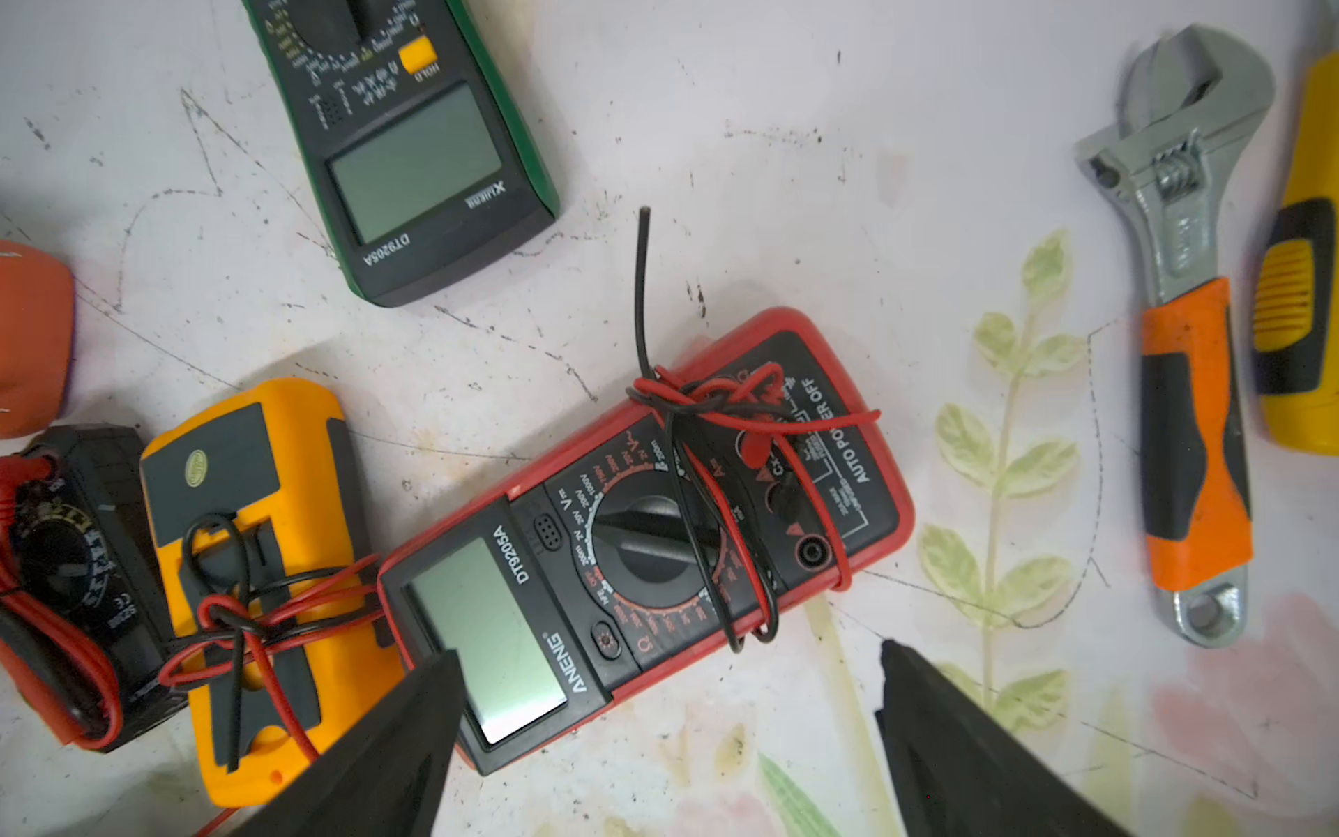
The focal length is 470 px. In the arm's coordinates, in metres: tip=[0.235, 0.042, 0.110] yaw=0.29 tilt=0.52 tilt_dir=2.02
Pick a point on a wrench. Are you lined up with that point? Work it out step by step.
Wrench: at (1160, 161)
Where the gripper would land: (682, 581)
Offset right in the image ≈ 0.166 m
Offset up in the image ≈ 0.137 m
Image right, in the arm's axes = (cos(yaw), sin(yaw)) = (cos(0.29), sin(0.29)) = (0.958, 0.286)
Image up, in the arm's axes = (-sin(yaw), cos(yaw)) = (-0.286, 0.958)
Move = offset right * image right + offset up * image up = 0.166 * (0.958, 0.286) + 0.137 * (-0.286, 0.958) = (0.120, 0.179) m
Target = tip + move = (0.235, 0.042) + (0.120, 0.179) = (0.355, 0.221) m
Length of the move = sqrt(0.120^2 + 0.179^2) = 0.216 m
Lined up (within 0.02 m)? 0.216 >= 0.02, so no
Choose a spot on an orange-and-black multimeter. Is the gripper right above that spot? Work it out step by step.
Orange-and-black multimeter: at (253, 489)
Where the gripper would land: (682, 581)
Offset right in the image ≈ -0.158 m
Offset up in the image ≈ 0.025 m
Image right, in the arm's axes = (cos(yaw), sin(yaw)) = (cos(0.29), sin(0.29)) = (0.958, 0.286)
Image up, in the arm's axes = (-sin(yaw), cos(yaw)) = (-0.286, 0.958)
Move = offset right * image right + offset up * image up = -0.158 * (0.958, 0.286) + 0.025 * (-0.286, 0.958) = (-0.159, -0.021) m
Target = tip + move = (0.235, 0.042) + (-0.159, -0.021) = (0.076, 0.021) m
Length of the move = sqrt((-0.159)^2 + (-0.021)^2) = 0.160 m
Lined up (within 0.02 m)? 0.160 >= 0.02, so no
